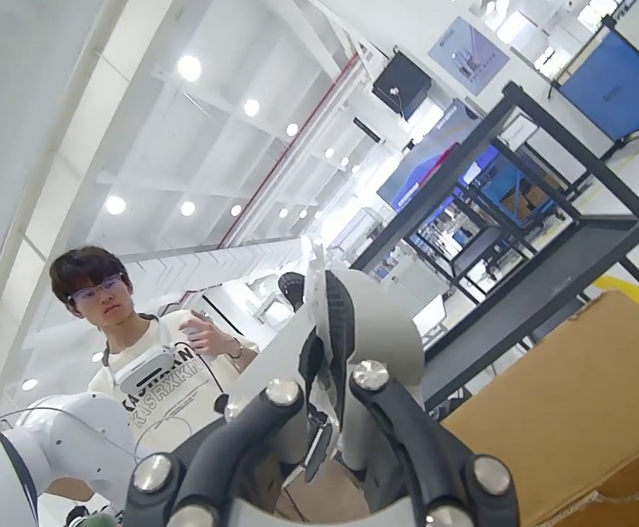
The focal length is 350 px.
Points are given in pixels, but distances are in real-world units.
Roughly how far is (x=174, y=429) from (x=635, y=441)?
3.014 ft

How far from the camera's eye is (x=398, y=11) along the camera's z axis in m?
2.900

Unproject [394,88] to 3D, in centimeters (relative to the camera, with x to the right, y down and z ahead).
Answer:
(66.0, -154.4, 316.1)

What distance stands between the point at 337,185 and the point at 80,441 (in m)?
5.773

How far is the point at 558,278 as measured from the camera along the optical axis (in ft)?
2.432

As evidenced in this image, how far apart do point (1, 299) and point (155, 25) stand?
3679 millimetres

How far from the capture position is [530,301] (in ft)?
2.519

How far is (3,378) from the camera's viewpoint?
439.3 cm

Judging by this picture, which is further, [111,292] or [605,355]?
[111,292]

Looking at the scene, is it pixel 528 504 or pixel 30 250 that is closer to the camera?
pixel 528 504

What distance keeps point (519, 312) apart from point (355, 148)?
5337mm

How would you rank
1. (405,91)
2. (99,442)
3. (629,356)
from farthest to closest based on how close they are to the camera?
(405,91) → (99,442) → (629,356)

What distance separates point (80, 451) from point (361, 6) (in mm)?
3582

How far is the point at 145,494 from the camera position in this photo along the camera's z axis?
0.224 feet

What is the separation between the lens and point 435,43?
112.23 inches

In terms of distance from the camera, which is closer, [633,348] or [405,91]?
[633,348]

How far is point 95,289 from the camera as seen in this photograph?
0.945 metres

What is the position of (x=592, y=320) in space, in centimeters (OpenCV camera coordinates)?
(25.8, 5.7, 30.9)

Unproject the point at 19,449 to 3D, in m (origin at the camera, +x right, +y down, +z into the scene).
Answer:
(-0.349, 0.218, 0.393)

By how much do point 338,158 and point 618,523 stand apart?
589.8 centimetres

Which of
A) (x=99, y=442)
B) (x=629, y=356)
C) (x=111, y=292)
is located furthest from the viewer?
(x=111, y=292)

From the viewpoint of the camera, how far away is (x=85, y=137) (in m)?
3.504

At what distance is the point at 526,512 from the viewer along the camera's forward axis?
10.89 inches
